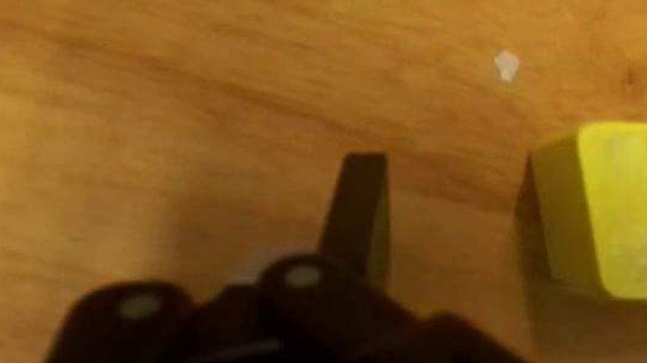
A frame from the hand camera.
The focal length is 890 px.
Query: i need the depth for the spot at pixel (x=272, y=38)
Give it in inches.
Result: That's 7.3 inches.
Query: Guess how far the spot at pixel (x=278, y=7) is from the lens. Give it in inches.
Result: The spot at pixel (x=278, y=7) sits about 7.4 inches away.
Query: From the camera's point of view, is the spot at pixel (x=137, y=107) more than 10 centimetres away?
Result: yes
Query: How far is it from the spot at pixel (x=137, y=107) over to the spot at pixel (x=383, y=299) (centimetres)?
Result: My estimate is 9.0 centimetres.
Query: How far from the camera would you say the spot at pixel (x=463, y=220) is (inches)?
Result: Roughly 7.2 inches from the viewpoint.
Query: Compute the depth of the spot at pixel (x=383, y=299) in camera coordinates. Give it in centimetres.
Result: 11.1 centimetres from the camera.
